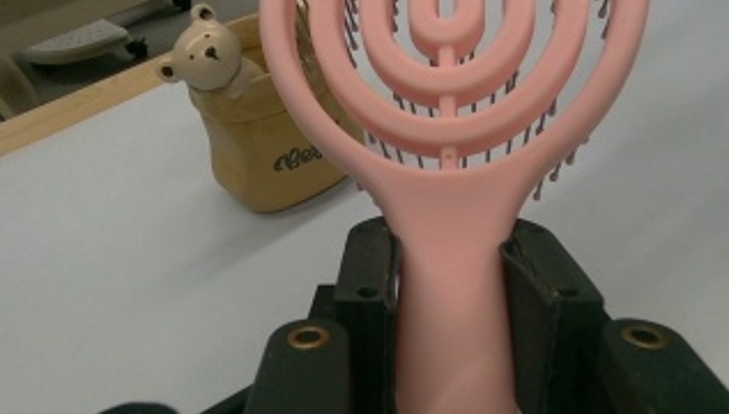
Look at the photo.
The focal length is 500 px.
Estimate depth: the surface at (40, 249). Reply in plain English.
The z-distance from the camera to the surface at (40, 249) is 11.4 inches.
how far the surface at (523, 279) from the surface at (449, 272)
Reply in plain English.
Going straight from the surface at (523, 279) to the surface at (449, 272) covers 0.5 inches.
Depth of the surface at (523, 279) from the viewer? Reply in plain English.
The depth at the surface at (523, 279) is 2.9 inches.
